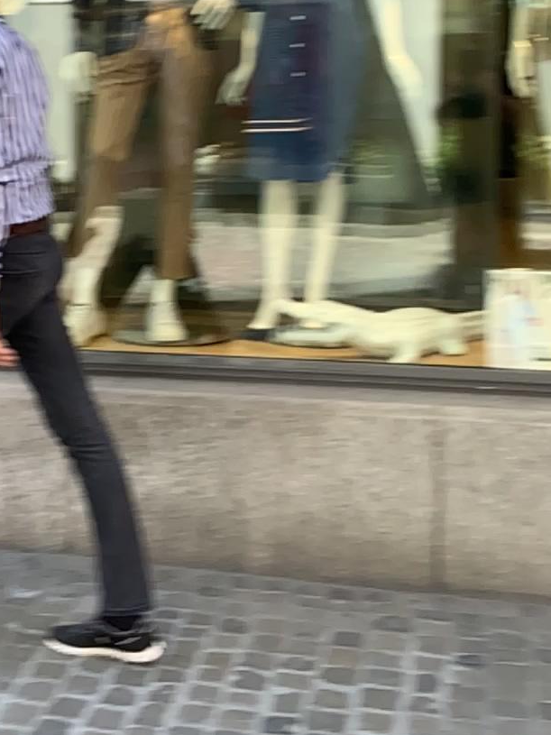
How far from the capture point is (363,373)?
14.0 feet

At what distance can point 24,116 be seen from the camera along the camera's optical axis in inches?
131

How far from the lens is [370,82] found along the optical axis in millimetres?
4688

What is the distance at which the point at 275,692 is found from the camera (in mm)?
3550

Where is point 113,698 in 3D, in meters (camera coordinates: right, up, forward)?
(-0.38, -0.76, 3.48)

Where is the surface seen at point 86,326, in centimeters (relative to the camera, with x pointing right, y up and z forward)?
(-62, 13, 477)

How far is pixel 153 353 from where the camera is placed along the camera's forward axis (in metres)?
4.44

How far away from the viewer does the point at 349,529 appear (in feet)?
13.9

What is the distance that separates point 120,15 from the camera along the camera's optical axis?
15.3ft

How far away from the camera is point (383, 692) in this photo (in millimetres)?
3579

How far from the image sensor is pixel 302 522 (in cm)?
426
